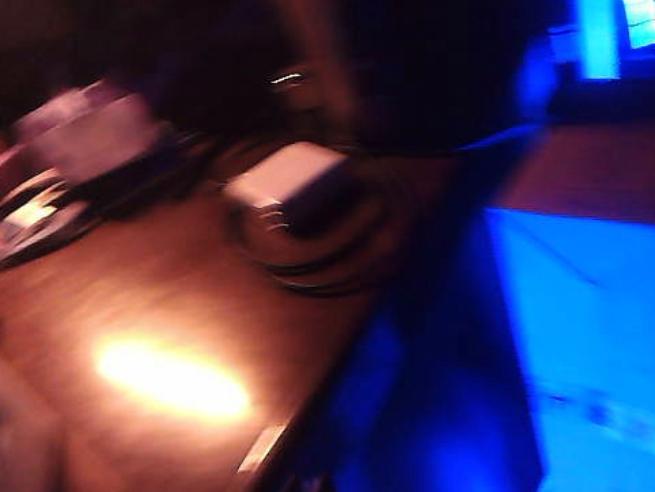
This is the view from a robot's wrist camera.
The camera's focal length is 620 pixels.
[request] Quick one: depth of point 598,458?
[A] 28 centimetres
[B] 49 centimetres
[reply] [B]
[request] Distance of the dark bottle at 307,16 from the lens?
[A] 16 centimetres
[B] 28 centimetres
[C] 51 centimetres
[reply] [C]
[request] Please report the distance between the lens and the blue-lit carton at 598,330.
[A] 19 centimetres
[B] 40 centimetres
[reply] [B]
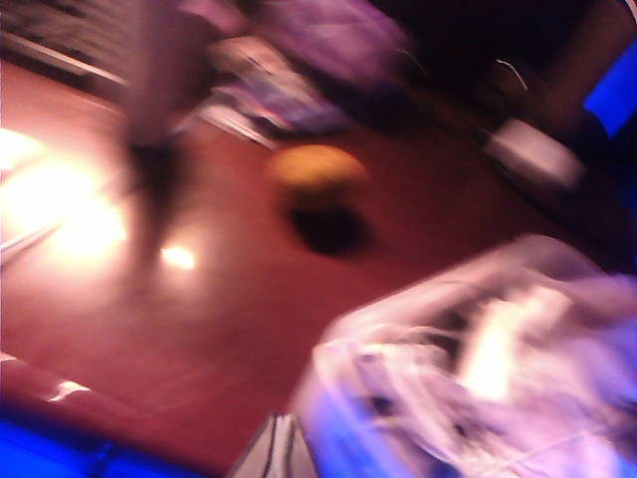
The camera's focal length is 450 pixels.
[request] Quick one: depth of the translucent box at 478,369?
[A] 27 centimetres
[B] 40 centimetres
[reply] [A]
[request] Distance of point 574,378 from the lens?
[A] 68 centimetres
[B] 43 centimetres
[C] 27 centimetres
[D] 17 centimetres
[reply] [C]
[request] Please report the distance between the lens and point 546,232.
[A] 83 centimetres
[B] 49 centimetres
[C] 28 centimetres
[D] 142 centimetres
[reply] [B]
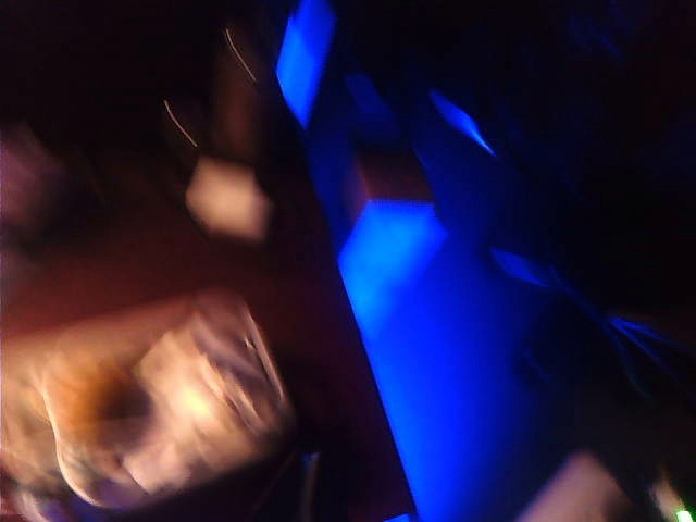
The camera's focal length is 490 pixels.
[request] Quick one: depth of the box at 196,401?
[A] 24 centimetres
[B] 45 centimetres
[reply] [B]
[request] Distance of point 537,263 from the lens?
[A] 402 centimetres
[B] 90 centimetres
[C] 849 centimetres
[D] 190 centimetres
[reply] [D]
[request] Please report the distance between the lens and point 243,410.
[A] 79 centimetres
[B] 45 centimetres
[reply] [B]
